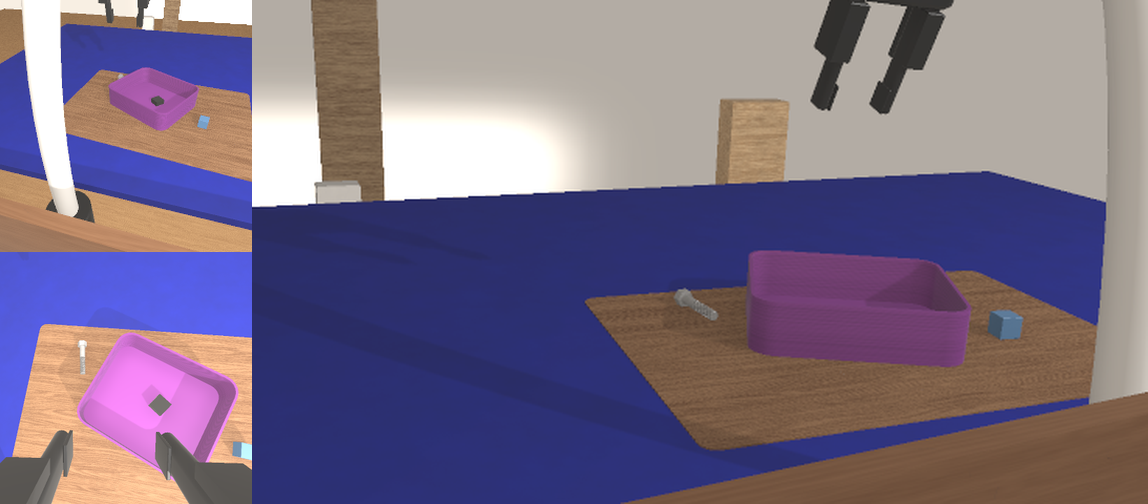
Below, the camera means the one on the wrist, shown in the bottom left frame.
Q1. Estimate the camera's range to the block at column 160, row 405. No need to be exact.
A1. 0.41 metres

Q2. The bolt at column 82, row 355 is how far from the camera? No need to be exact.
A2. 0.43 metres

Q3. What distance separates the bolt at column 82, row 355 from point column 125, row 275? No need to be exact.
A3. 0.25 metres

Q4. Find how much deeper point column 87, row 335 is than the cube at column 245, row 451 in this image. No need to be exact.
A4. 0.07 metres

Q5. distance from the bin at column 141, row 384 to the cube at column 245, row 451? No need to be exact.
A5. 0.21 metres

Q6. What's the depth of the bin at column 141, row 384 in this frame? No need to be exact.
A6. 0.43 metres

